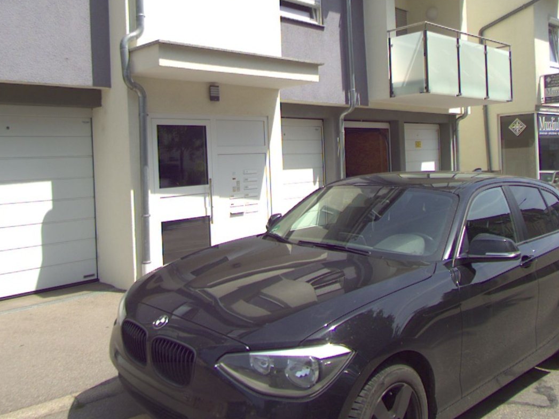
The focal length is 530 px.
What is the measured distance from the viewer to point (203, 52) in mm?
6199

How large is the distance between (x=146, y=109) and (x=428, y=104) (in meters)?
8.13

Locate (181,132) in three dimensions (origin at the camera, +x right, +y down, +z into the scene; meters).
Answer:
(-1.80, -1.36, 9.54)

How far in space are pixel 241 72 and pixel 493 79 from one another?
23.8ft

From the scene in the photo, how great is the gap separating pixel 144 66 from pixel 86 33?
922mm

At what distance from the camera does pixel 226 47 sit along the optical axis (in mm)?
6344

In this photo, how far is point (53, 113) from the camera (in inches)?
253

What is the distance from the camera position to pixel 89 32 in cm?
616

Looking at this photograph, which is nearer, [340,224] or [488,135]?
[340,224]

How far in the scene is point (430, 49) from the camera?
9876 mm

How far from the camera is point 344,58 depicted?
10062 mm

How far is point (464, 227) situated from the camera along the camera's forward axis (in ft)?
16.2

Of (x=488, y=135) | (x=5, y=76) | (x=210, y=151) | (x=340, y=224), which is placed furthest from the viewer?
(x=488, y=135)

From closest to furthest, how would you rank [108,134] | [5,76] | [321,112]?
1. [5,76]
2. [108,134]
3. [321,112]

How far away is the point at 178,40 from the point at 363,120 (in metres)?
5.80

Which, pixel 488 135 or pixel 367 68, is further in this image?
pixel 488 135

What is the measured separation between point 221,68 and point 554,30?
46.3 ft

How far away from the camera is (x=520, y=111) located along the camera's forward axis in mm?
15782

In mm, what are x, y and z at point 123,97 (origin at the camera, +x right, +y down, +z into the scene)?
(-1923, -1318, 6273)

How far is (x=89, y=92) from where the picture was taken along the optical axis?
6.44m

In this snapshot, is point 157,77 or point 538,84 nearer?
point 157,77

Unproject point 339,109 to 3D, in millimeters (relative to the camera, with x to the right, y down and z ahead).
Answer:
(1158, -1885, 10440)

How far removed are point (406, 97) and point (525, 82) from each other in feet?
21.0
